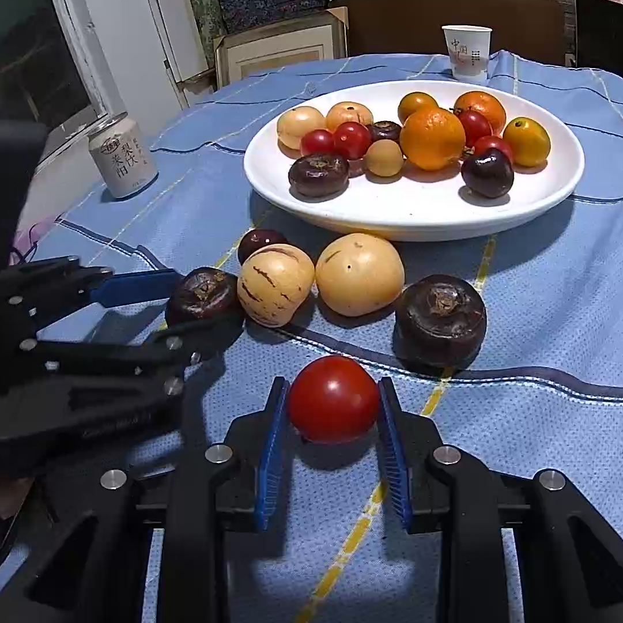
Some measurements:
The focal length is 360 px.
Is a rightward sweep from the image centre the one that risks meeting the dark purple fruit at x=487, y=174?

yes

To centre the dark purple fruit at x=487, y=174 in the next shot, should the wrist yaw left or right?

right

For a time-of-flight sensor at the lens, would the red tomato at x=333, y=398 or the dark purple fruit at x=487, y=174 return its echo earlier? Answer the dark purple fruit at x=487, y=174 or the red tomato at x=333, y=398.

the red tomato

